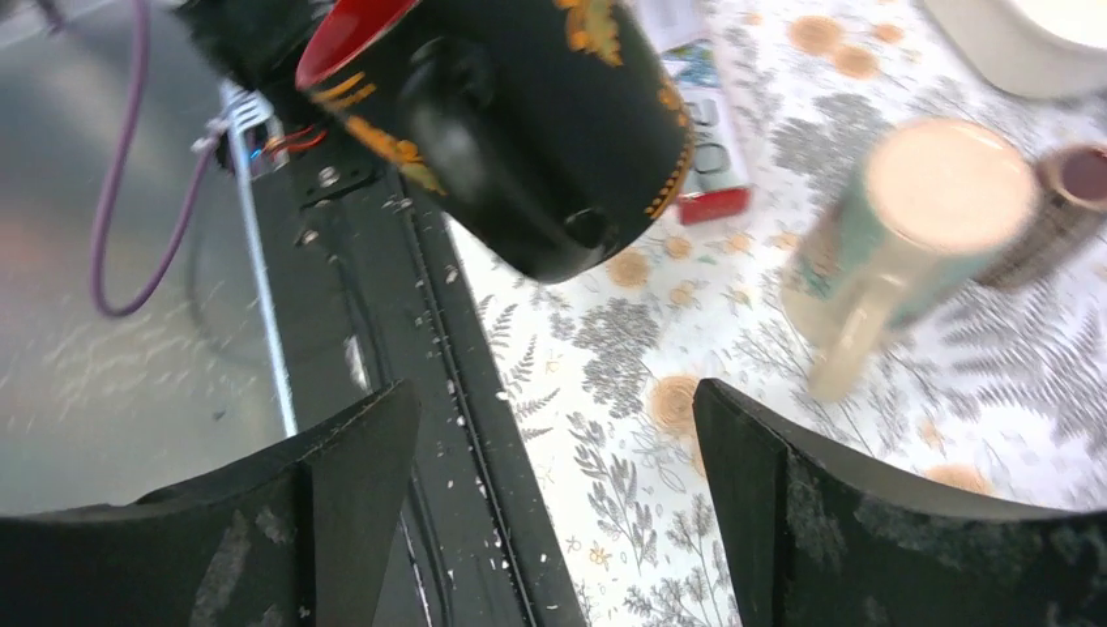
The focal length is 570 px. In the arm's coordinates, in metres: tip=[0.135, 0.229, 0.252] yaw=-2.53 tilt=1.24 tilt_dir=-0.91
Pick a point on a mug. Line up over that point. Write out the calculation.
Mug: at (522, 118)
Spot straight below the gripper: (613, 476)
Error right in the picture ≈ -0.009 m
Error up in the picture ≈ 0.082 m
Picture right, in the arm's axes = (cos(yaw), sin(yaw)) = (cos(-2.53), sin(-2.53)) = (-0.819, -0.574)
Picture up, in the arm's axes = (-sin(yaw), cos(yaw)) = (0.574, -0.819)
Move = error right × picture right + error up × picture up = -0.009 × (-0.819, -0.574) + 0.082 × (0.574, -0.819) = (0.054, -0.062) m
New position = tip + move = (0.135, 0.229) + (0.054, -0.062) = (0.189, 0.167) m
Distance to move = √(0.054² + (-0.062)²) = 0.082 m
Lined up already (within 0.02 m)? 0.082 ≥ 0.02, so no
